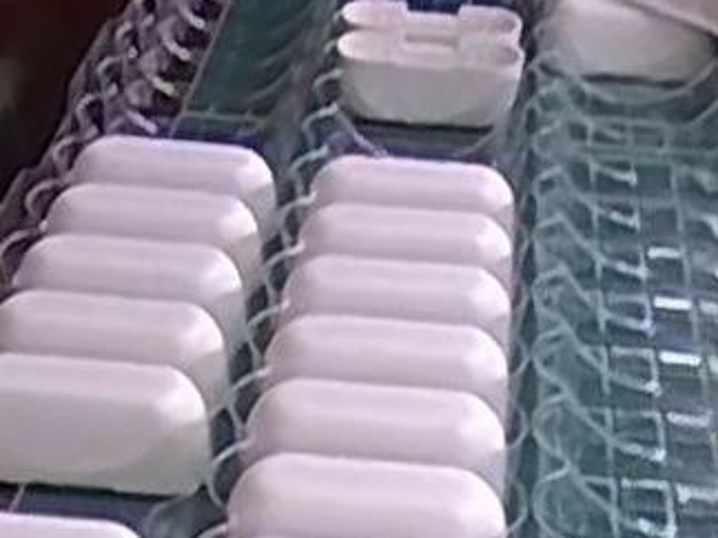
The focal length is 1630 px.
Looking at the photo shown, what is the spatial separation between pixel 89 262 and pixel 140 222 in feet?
0.090

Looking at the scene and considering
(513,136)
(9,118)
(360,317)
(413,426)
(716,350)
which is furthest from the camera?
(9,118)

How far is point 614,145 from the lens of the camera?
0.577 meters

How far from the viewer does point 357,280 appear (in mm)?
447

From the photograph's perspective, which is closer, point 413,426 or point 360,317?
point 413,426

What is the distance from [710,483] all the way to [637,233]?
0.126 metres

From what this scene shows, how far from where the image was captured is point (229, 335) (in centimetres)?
43.8

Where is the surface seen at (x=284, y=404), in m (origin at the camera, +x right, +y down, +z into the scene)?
(-0.018, 0.033, 0.399)

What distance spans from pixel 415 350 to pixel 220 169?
0.110 metres

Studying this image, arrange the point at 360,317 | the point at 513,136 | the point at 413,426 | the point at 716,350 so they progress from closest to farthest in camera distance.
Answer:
the point at 413,426
the point at 360,317
the point at 716,350
the point at 513,136

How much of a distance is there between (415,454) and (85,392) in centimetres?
8.4

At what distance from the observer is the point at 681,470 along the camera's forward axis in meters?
0.421

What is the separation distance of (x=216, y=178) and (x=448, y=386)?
123 millimetres

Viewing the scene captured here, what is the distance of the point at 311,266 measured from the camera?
45.9cm

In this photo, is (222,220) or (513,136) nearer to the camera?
(222,220)

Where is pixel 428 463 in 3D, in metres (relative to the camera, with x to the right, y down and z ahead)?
(0.016, 0.045, 0.378)

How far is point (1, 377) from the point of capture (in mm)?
403

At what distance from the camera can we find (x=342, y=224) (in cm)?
47.6

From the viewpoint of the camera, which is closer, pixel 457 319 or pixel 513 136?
pixel 457 319

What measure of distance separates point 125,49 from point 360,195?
5.78 inches

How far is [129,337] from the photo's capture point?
42.1 cm

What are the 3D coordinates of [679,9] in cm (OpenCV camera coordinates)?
(12.1, -9.8, 61.9)

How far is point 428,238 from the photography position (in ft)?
1.545
